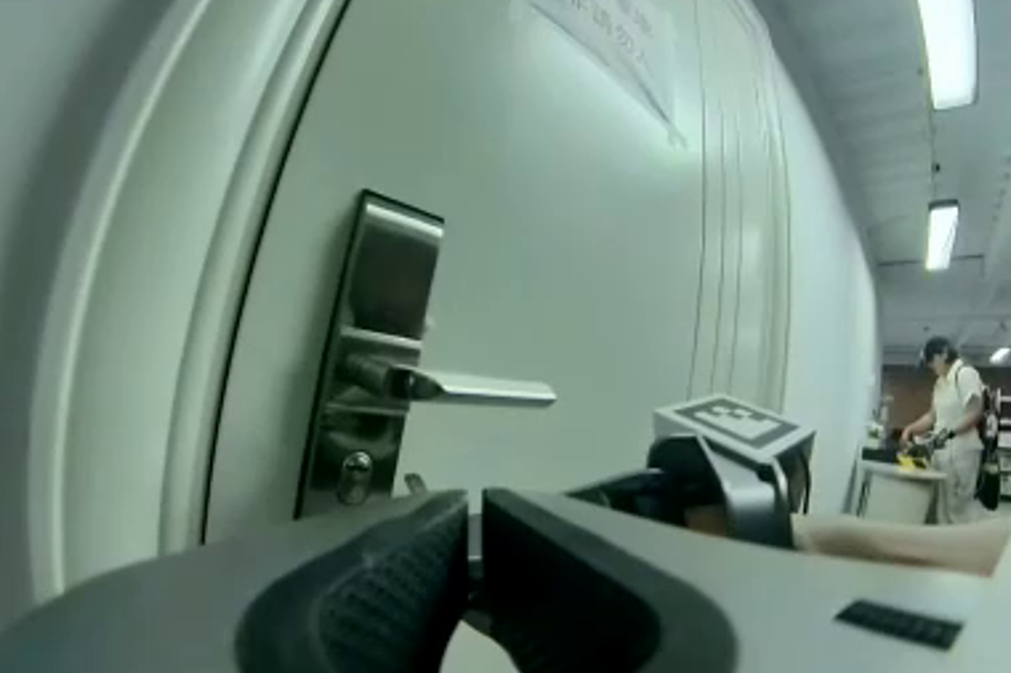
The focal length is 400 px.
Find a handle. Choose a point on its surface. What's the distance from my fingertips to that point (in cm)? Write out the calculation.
Where the fingertips would meet: at (496, 482), depth: about 11.0 cm
Handle: at (405, 379), depth: about 24.0 cm
Forward = object depth - fingertip depth = 24.0 - 11.0 = 13.0 cm
Right of the fingertips: about -4.6 cm
Down from the fingertips: about -0.4 cm
Straight-line distance = sqrt(forward^2 + right^2 + down^2) = sqrt(13.0^2 + (-4.6)^2 + (-0.4)^2) = 13.8 cm
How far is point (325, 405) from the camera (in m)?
0.259
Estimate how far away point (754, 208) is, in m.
0.716
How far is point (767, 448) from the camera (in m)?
0.155
